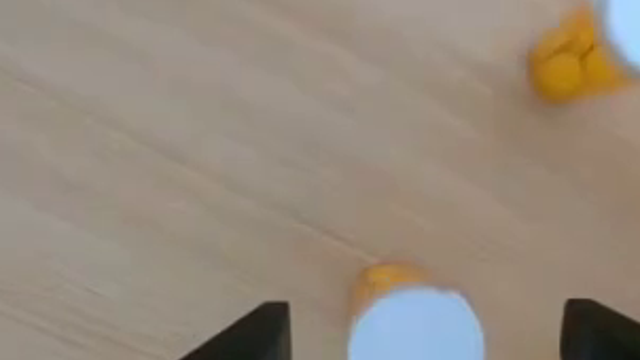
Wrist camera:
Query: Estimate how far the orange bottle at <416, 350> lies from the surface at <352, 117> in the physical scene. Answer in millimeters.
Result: I'd say 80 mm.
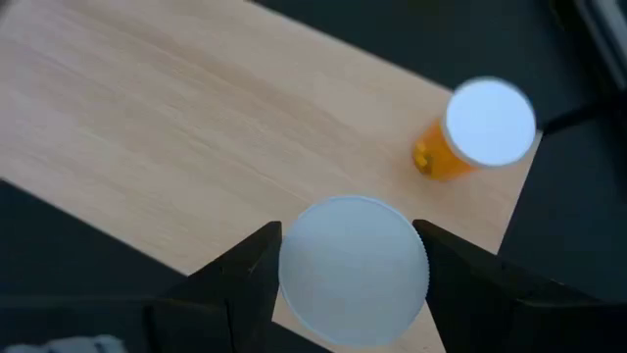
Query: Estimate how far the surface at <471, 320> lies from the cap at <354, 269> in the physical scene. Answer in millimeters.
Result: I'd say 32 mm.
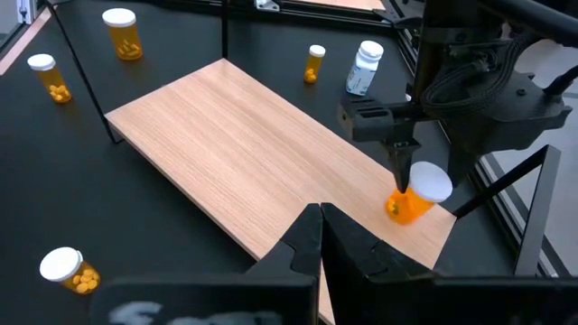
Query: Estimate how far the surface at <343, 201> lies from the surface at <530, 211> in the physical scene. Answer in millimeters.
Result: I'd say 174 mm.
